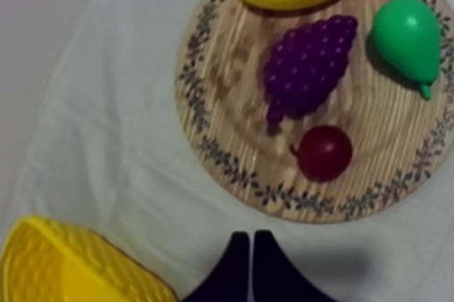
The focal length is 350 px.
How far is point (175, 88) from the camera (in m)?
0.410
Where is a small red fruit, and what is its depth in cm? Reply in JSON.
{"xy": [325, 152], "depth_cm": 31.4}
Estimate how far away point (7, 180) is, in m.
0.505
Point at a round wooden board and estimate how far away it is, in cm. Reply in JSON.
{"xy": [227, 86], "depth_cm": 39.3}
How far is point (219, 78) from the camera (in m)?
0.397
